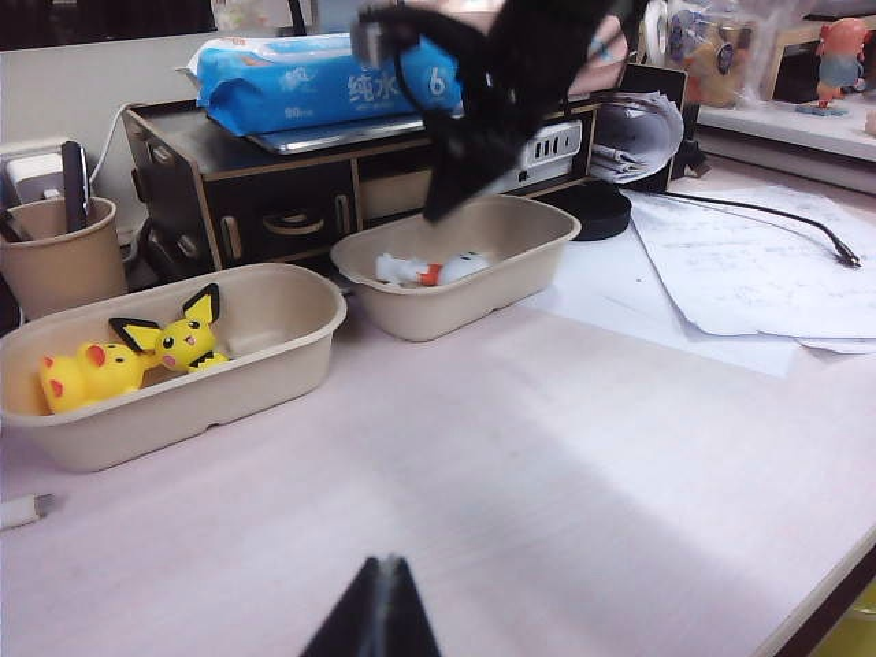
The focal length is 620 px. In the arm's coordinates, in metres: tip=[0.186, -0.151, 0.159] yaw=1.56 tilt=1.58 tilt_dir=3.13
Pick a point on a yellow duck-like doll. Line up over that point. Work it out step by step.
Yellow duck-like doll: pixel (78, 377)
Where the gripper would land: below the picture
Offset right in the picture ≈ -0.193 m
Offset up in the picture ≈ 0.215 m
Picture right, in the arm's axes = (cos(yaw), sin(yaw)) = (cos(1.56), sin(1.56)) = (0.011, 1.000)
Picture up, in the arm's axes = (-sin(yaw), cos(yaw)) = (-1.000, 0.011)
Move = offset right * picture right + offset up * picture up = -0.193 * (0.011, 1.000) + 0.215 * (-1.000, 0.011) = (-0.217, -0.191) m
Goal = tip + move = (0.186, -0.151) + (-0.217, -0.191) = (-0.031, -0.342) m
Distance to move = sqrt((-0.217)^2 + (-0.191)^2) = 0.289 m
Lined up to begin with (within 0.02 m)? 0.289 >= 0.02, so no
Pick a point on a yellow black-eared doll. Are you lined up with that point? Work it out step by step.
Yellow black-eared doll: pixel (185, 341)
Where the gripper would land: below the picture
Offset right in the picture ≈ -0.147 m
Offset up in the picture ≈ 0.243 m
Picture right, in the arm's axes = (cos(yaw), sin(yaw)) = (cos(1.56), sin(1.56)) = (0.011, 1.000)
Picture up, in the arm's axes = (-sin(yaw), cos(yaw)) = (-1.000, 0.011)
Move = offset right * picture right + offset up * picture up = -0.147 * (0.011, 1.000) + 0.243 * (-1.000, 0.011) = (-0.245, -0.144) m
Goal = tip + move = (0.186, -0.151) + (-0.245, -0.144) = (-0.059, -0.295) m
Distance to move = sqrt((-0.245)^2 + (-0.144)^2) = 0.284 m
Lined up (within 0.02 m)? 0.284 >= 0.02, so no
